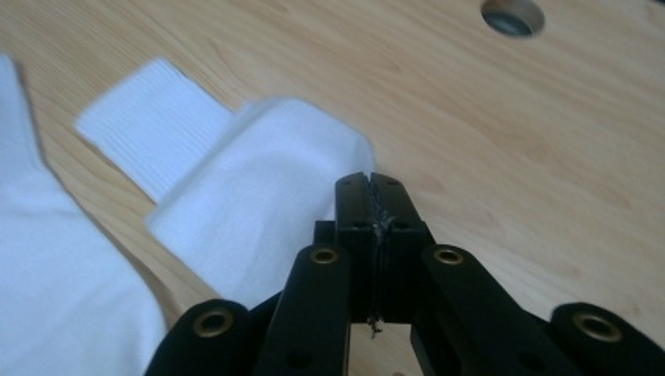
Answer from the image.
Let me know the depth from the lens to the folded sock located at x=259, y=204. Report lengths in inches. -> Approx. 7.3 in
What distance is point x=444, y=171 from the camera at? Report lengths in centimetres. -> Approx. 20.7 cm
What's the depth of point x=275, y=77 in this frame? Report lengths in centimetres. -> Approx. 23.1 cm
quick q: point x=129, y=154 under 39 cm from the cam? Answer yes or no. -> Yes
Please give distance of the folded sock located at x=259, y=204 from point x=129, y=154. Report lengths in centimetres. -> Approx. 8.5 cm
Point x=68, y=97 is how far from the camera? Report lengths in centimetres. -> Approx. 21.9 cm
